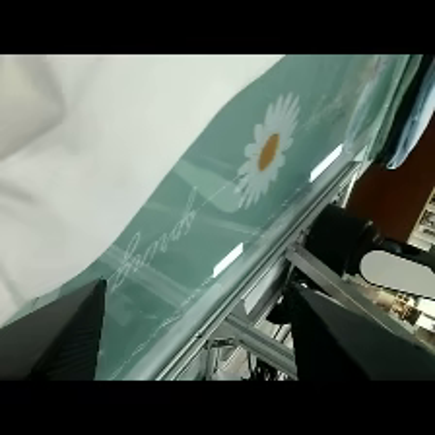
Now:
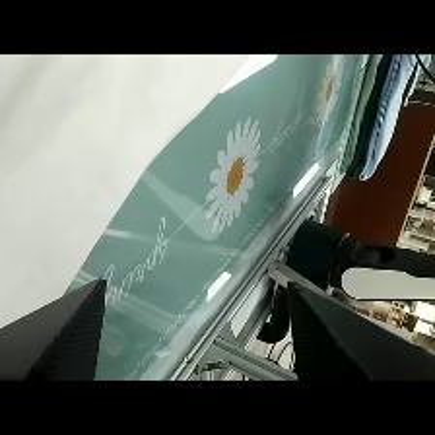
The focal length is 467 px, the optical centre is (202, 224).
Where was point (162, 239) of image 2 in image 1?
[190, 210]
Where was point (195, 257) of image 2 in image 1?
[218, 232]
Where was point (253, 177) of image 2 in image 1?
[285, 155]
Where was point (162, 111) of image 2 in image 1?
[207, 75]
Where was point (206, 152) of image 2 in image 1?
[244, 124]
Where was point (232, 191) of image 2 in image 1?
[263, 167]
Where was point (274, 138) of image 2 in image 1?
[312, 116]
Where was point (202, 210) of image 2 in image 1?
[232, 184]
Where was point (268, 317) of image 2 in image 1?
[280, 298]
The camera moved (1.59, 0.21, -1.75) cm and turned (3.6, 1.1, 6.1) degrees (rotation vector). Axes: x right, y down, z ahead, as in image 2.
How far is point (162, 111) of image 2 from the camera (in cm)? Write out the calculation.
Match in image 1: (207, 75)
Lens distortion: small
Corrected for the turn = (207, 75) rotated by (-3.6, -1.1, -6.1) degrees = (184, 107)
Disparity in x = 184 - 162 = 22 px
Pixels from centre = 184 - 202 = -18 px
Depth = (focal length * move right - pixels from centre * move ahead) / disparity = (467 * 1.59 - (-18) * (-1.75)) / 22 = (742.53 - 31.5) / 22 = 711.03 / 22 = 32.3 cm
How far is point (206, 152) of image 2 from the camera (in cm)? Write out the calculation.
Match in image 1: (244, 124)
Lens distortion: small
Corrected for the turn = (244, 124) rotated by (-3.6, -1.1, -6.1) degrees = (225, 151)
Disparity in x = 225 - 206 = 19 px
Pixels from centre = 225 - 202 = 23 px
Depth = (focal length * move right - pixels from centre * move ahead) / disparity = (467 * 1.59 - 23 * (-1.75)) / 19 = (742.53 - (-40.25)) / 19 = 782.78 / 19 = 41.2 cm
